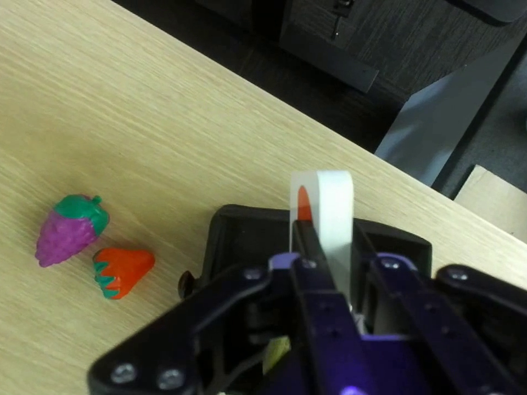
Prompt: More than 0.06 m wide: is that true of the purple toy fruit? Reply YES or NO.
Response: NO.

Prompt: Distance of the purple toy fruit from the lens (m)? Digits only.
Response: 0.325

Prompt: The purple toy fruit length (m)? Digits only.
Response: 0.069

